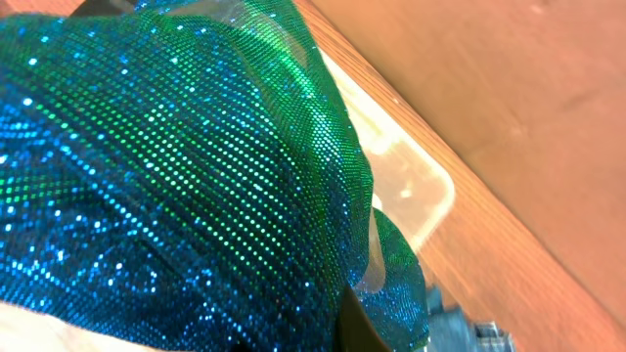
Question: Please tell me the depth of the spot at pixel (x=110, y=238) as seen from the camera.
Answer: 66 mm

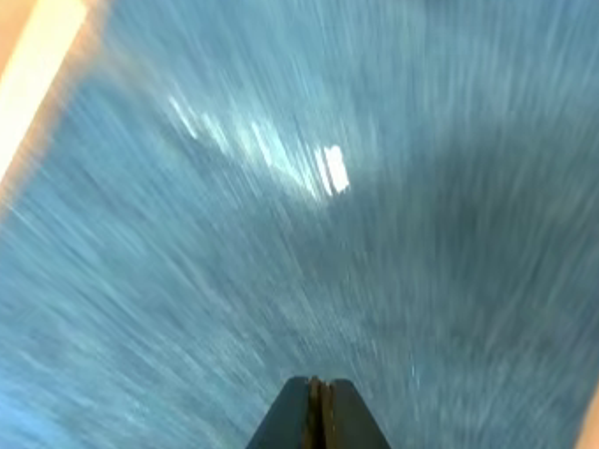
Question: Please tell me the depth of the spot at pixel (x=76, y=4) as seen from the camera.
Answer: 334 mm

